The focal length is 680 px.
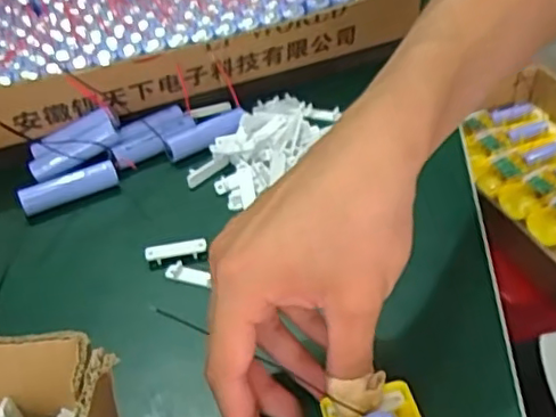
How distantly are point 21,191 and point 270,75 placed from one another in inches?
8.37

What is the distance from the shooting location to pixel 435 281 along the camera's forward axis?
39.0 centimetres

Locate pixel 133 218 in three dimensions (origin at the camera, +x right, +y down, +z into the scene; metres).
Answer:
(-0.097, 0.007, 0.464)

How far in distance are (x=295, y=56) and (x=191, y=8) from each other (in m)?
0.09

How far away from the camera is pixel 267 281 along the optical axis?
28.1 centimetres

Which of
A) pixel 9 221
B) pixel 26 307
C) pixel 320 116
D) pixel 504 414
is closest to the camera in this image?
pixel 504 414

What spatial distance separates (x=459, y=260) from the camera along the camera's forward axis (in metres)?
0.39

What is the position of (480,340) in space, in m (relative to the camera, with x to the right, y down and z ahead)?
(0.107, 0.069, 0.358)

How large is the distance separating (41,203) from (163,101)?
12.6cm

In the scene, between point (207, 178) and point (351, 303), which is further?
point (207, 178)

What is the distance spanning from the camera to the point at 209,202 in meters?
0.47

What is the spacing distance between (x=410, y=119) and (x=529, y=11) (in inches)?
4.77

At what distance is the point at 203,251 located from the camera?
0.42 meters

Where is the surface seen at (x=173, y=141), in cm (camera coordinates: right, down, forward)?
(-7.6, -4.9, 50.1)

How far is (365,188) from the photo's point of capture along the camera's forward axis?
28.8cm

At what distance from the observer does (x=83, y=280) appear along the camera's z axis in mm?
421

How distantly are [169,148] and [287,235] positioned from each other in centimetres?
23.7

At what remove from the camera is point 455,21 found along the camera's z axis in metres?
0.34

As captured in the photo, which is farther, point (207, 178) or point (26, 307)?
point (207, 178)

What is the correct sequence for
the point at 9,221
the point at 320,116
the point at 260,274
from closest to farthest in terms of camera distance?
the point at 260,274 < the point at 9,221 < the point at 320,116

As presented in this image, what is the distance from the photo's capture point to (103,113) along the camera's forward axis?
0.50m

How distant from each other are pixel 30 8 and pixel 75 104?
4.31 inches

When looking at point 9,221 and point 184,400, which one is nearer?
point 184,400
